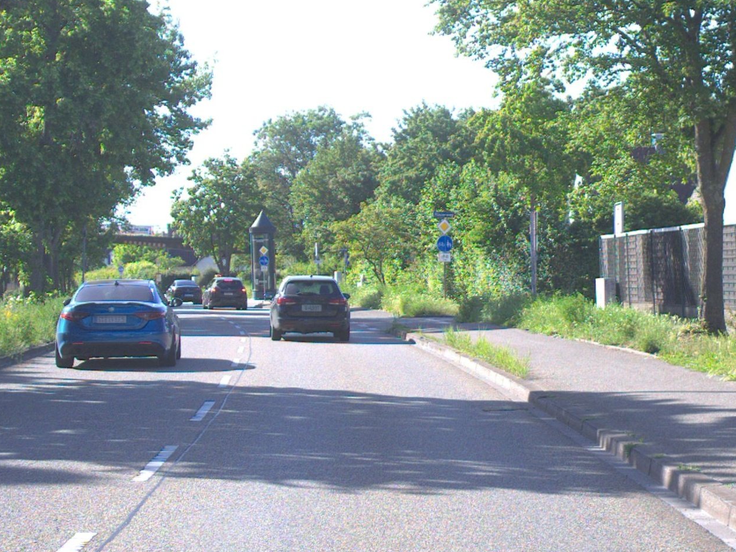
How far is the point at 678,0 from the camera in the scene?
2949 cm

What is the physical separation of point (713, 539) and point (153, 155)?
53.9m

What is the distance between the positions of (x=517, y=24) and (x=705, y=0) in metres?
3.96

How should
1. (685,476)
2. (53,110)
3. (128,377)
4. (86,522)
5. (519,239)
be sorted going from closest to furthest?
1. (86,522)
2. (685,476)
3. (128,377)
4. (53,110)
5. (519,239)

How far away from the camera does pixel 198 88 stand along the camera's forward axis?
7122 centimetres

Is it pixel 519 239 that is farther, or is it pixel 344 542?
pixel 519 239

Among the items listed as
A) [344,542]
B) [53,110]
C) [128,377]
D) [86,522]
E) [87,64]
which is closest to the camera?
[344,542]

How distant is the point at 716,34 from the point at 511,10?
145 inches

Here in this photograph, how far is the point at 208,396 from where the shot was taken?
2465 cm

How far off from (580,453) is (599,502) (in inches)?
147

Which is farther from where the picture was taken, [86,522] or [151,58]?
[151,58]

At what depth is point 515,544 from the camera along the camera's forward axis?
11336mm

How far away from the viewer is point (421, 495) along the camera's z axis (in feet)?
45.5

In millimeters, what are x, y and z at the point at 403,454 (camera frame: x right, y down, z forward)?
(299, 1494, 16962)

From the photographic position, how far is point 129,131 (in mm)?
61870

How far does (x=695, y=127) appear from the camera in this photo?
3294 cm

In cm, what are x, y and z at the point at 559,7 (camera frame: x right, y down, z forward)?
(282, -391, 2945)

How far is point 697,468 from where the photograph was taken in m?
14.4

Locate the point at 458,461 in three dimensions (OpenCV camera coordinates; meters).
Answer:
(0.74, 1.51, 16.41)

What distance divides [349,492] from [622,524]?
243 cm

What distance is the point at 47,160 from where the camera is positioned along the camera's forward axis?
56.3 meters

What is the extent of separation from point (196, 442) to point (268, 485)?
11.6 ft

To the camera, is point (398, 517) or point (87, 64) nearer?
point (398, 517)
